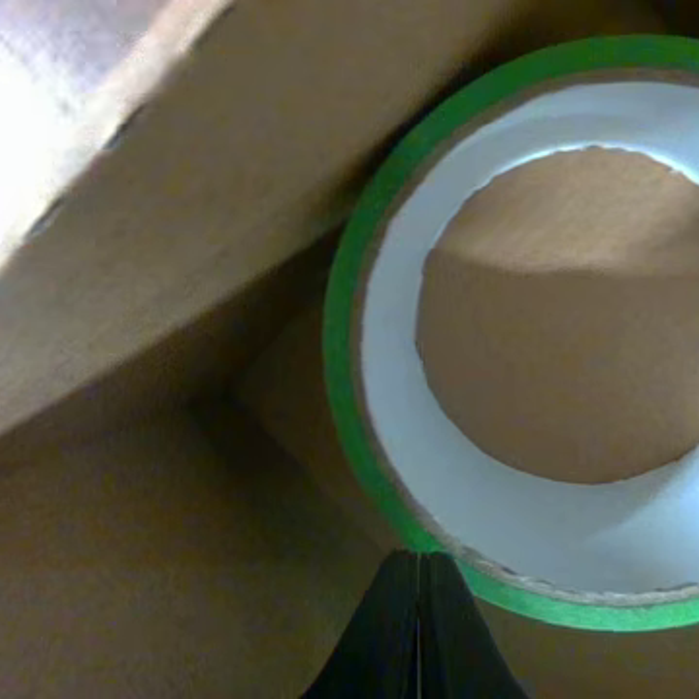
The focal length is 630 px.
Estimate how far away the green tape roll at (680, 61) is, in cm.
10.1
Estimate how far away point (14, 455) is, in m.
0.087
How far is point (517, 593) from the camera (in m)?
0.106
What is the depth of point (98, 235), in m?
0.059
